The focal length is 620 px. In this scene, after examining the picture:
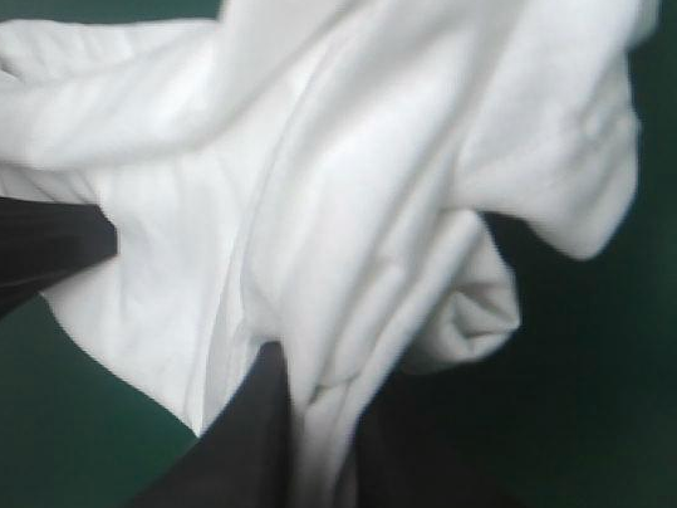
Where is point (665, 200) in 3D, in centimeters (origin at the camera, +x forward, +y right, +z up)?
(12.2, 6.2, 1.0)

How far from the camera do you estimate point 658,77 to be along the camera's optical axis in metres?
0.119

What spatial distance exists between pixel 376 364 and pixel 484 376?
0.074 metres

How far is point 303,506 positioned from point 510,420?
7.9 centimetres

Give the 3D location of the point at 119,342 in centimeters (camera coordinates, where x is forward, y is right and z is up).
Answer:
(25.5, -9.0, -3.6)

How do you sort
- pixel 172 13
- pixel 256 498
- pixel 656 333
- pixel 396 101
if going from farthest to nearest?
pixel 172 13 → pixel 656 333 → pixel 396 101 → pixel 256 498

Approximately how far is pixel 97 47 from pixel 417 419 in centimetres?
22.3

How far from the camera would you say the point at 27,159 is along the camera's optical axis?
0.835 feet

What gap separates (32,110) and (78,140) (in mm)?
33

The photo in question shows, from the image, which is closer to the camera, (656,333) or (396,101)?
(396,101)

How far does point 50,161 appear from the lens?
0.248 metres

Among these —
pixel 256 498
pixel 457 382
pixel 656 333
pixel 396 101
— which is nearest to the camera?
pixel 256 498

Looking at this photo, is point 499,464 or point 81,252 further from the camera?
point 81,252

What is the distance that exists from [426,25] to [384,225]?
3.2 cm

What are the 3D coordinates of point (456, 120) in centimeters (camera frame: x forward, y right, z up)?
(9.6, 1.8, 2.1)

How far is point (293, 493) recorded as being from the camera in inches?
3.58

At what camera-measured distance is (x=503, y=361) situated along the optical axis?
0.153m

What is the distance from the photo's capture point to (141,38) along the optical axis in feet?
0.759

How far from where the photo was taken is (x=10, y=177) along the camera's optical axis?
28.7 cm

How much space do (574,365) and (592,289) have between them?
1.8 centimetres

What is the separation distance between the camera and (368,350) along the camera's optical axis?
93 millimetres

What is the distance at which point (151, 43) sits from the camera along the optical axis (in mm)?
227

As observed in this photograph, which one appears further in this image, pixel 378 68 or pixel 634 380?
pixel 634 380
